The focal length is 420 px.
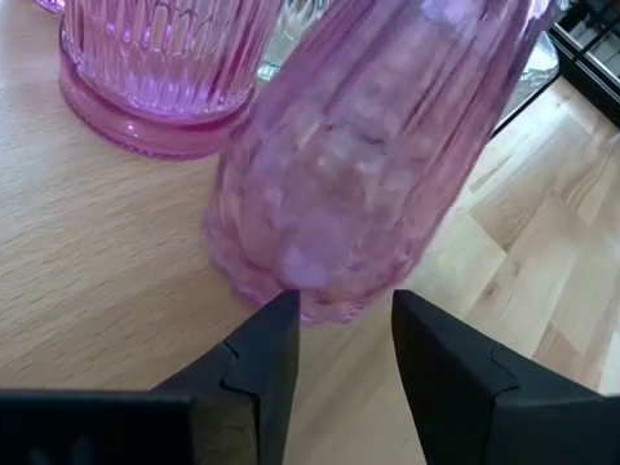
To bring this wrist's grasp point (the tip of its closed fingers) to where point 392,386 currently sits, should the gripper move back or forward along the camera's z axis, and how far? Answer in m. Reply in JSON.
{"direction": "forward", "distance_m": 0.076}

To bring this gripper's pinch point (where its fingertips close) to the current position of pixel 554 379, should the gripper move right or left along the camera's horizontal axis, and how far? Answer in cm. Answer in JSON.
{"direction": "right", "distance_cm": 2.6}

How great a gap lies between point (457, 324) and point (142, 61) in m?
0.107

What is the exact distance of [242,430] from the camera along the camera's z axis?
0.160 ft

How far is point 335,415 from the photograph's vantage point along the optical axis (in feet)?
0.549

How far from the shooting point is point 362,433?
0.168 m

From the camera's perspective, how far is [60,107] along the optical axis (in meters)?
0.137

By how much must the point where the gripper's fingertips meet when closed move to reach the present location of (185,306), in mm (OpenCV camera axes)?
(-47, 1, 11)

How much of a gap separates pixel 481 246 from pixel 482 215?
0.099ft

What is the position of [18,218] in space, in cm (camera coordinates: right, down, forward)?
(-7.9, -0.4, 11.3)

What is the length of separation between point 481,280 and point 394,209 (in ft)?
0.562

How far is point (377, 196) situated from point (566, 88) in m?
0.540

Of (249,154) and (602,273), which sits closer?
(249,154)

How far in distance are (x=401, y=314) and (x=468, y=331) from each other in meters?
0.019

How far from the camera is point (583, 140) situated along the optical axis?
1.461 ft

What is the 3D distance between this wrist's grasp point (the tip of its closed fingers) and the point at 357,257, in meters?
0.014

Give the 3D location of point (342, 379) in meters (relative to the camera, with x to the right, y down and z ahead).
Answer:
(0.014, 0.062, 0.177)

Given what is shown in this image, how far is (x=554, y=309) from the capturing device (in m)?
0.266

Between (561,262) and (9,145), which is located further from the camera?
(561,262)

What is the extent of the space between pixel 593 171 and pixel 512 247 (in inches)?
8.19

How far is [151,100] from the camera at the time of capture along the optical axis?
0.126 metres

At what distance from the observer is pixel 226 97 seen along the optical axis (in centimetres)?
13.9

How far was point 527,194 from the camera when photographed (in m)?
0.331

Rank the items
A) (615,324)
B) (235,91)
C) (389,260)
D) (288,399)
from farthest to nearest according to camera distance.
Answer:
(615,324) > (235,91) > (389,260) > (288,399)

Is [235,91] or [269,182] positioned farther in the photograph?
[235,91]

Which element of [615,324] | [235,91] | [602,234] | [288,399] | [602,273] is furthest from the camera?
[602,234]

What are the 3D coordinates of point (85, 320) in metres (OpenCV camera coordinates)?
(-0.058, 0.023, 0.107)
